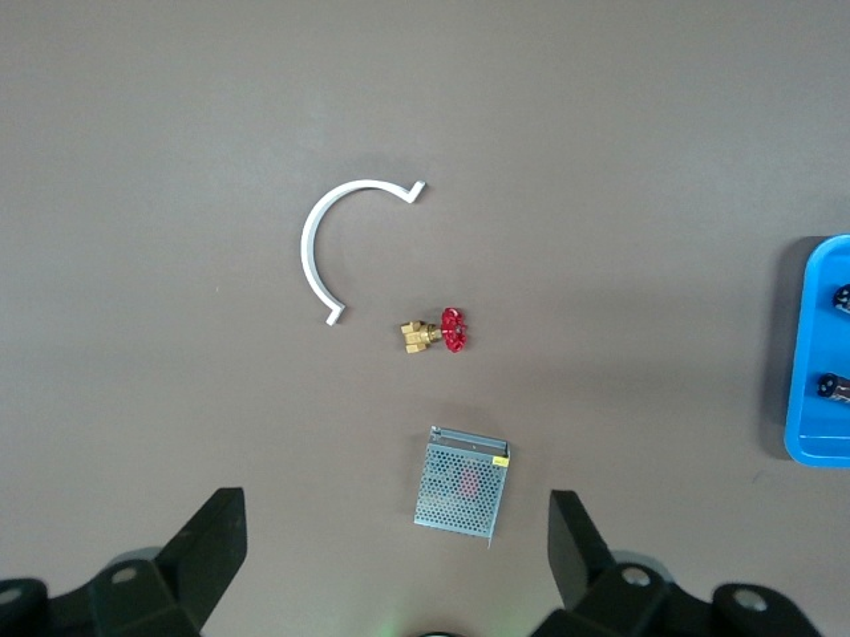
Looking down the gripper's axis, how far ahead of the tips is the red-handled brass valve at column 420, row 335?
About 44.7 centimeters
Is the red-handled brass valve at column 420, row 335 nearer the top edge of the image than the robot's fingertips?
Yes
